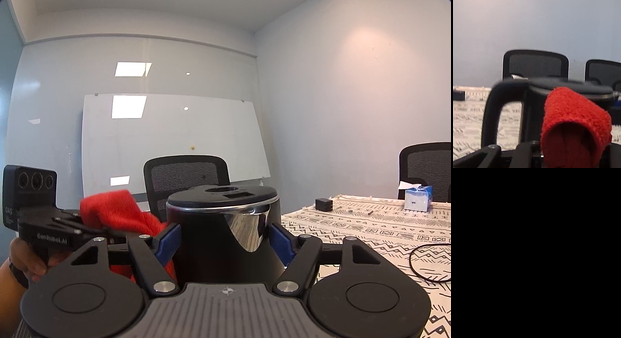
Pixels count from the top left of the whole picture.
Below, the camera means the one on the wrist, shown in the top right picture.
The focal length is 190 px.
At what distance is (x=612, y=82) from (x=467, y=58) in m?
1.419

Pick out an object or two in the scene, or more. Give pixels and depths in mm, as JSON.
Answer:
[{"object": "bunched red cloth", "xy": [575, 122], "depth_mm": 92}]

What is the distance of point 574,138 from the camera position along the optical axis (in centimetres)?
9.6

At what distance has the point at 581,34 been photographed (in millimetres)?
2053

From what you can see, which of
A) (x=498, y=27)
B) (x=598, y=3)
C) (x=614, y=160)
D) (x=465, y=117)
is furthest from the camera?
(x=598, y=3)

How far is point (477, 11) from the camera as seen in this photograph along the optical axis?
175.8cm

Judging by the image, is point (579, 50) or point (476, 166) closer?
point (476, 166)

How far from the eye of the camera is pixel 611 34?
2140 millimetres

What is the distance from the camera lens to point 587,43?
2.085 m

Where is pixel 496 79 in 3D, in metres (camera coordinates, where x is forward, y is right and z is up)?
(1.902, -0.427, 0.050)

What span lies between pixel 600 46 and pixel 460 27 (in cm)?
159.8

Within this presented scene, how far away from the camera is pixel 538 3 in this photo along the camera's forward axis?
74.63 inches

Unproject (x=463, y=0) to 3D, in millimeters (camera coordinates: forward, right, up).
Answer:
(1699, -799, 855)

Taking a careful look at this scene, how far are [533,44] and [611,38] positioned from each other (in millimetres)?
983

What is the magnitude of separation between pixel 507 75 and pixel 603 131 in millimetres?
1143

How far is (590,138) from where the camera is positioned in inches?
3.77

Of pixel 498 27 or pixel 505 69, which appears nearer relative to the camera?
pixel 505 69

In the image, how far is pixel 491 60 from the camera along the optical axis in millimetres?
1863
